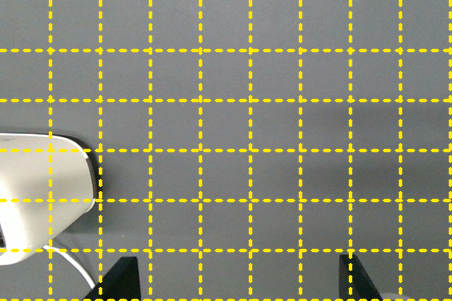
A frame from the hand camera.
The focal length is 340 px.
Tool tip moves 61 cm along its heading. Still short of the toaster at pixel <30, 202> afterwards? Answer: No.
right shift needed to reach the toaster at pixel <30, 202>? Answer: No.
